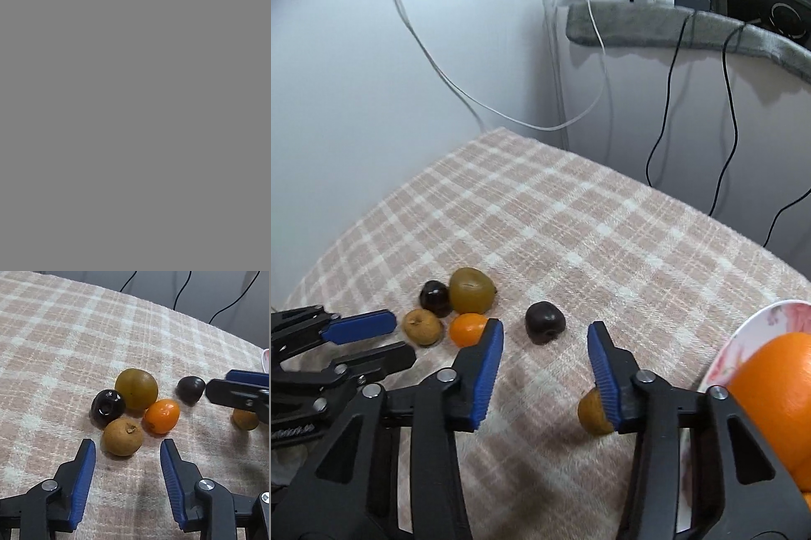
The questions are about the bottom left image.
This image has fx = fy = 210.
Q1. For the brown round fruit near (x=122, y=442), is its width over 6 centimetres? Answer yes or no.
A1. no

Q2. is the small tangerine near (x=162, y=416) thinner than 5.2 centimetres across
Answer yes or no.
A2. yes

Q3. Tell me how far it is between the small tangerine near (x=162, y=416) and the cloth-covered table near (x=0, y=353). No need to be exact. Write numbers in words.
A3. fifteen centimetres

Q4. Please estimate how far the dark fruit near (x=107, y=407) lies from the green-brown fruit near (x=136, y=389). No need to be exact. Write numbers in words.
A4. three centimetres

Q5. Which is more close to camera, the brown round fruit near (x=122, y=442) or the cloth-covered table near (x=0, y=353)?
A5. the brown round fruit

